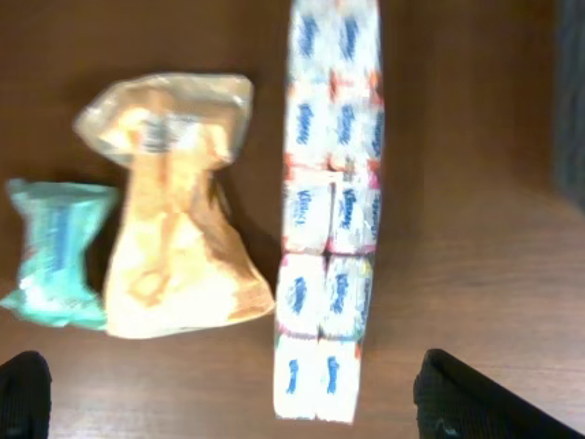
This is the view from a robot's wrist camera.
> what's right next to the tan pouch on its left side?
a smaller teal, shiny packet is just to the left of the tan pouch.
> Relative to the camera, is the small packet at <60, 251> nearer than the spot at <64, 420>? Yes or no?
yes
> Tell me if the bag at <175, 218> is beyond 20 centimeters from the camera. Yes or no?
yes
> how far between the bag at <175, 218> and the small packet at <60, 251>
About 9.1 centimeters.
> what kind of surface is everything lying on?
it's all on a dark brown surface that looks like wood.
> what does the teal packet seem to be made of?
shiny plastic or foil
